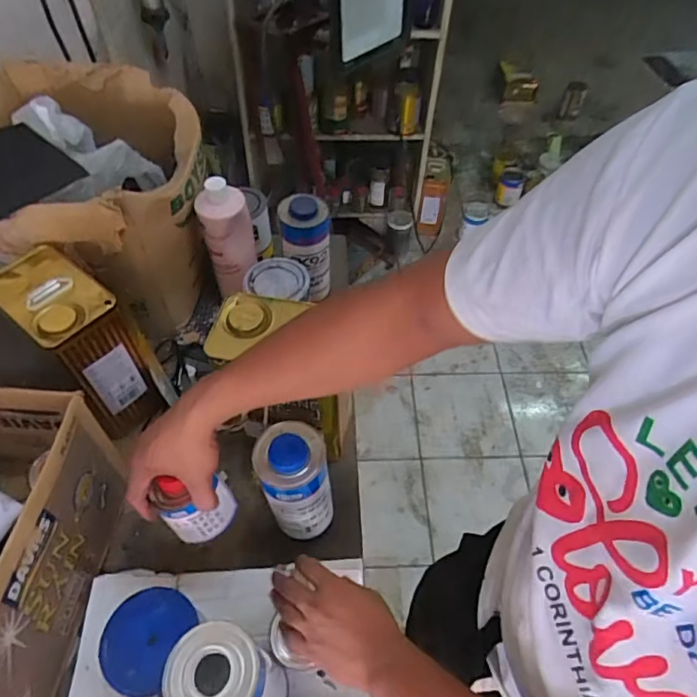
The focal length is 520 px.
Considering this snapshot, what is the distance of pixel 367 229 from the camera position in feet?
6.811

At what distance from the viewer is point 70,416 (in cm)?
60.4

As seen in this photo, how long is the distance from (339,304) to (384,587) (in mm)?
1060

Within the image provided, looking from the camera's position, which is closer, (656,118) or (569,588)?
(656,118)

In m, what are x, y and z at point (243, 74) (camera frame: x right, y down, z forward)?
(-0.289, -0.758, 1.439)

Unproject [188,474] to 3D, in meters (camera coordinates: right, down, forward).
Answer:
(-0.156, 0.122, 0.507)

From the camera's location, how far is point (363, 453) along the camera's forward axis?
5.203 feet

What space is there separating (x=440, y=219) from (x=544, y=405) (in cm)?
88.3

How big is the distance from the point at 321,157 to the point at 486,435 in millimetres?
1132

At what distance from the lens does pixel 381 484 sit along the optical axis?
4.837 ft

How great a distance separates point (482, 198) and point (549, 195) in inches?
83.97

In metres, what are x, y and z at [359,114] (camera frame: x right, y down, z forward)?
(0.038, -0.809, 1.796)

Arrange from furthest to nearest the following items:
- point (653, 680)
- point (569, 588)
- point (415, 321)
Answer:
point (415, 321) > point (569, 588) > point (653, 680)

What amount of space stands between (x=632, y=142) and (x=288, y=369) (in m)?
0.318

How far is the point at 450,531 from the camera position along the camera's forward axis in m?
1.423

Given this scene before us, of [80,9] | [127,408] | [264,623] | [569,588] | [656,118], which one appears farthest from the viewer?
[80,9]

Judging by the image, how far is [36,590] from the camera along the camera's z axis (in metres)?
0.562

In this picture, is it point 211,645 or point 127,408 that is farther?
point 127,408

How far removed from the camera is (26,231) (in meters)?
0.710

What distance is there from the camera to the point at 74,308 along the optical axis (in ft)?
2.137

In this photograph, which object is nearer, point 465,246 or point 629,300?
point 629,300

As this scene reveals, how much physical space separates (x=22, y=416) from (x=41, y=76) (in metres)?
0.595

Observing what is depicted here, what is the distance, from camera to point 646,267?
25.5 cm
